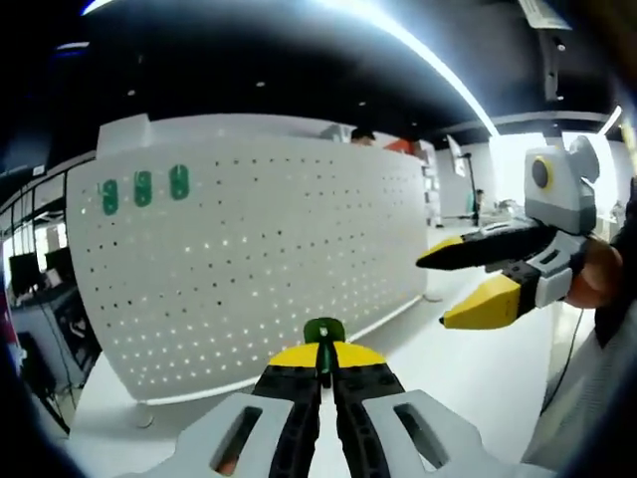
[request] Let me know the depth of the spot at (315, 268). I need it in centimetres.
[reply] Looks like 32.8 cm.
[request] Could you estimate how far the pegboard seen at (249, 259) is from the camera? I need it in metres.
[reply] Maybe 0.271 m.
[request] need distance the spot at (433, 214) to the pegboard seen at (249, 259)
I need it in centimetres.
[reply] 469.7 cm or so.
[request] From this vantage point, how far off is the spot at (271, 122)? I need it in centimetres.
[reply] It's about 261.5 cm away.
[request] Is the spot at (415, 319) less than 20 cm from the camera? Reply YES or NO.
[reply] NO.
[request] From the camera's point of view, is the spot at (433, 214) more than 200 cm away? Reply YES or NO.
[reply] YES.
